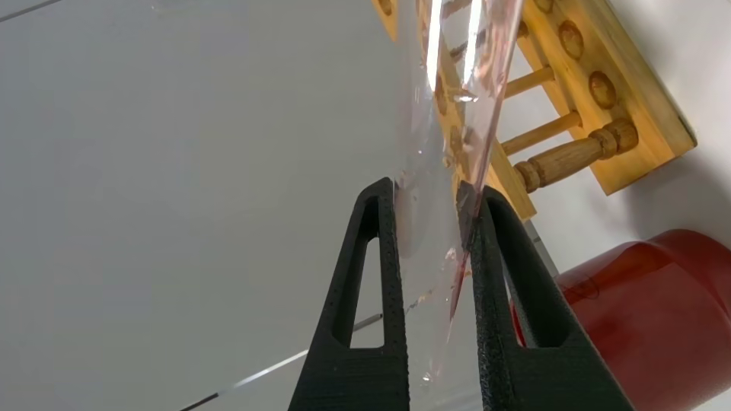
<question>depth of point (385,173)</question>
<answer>17.3 in</answer>
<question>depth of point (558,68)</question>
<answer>10.0 in</answer>
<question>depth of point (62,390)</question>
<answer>16.3 in</answer>
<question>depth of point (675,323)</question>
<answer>7.7 in</answer>
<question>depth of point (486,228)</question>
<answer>4.4 in</answer>
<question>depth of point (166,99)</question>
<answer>18.2 in</answer>
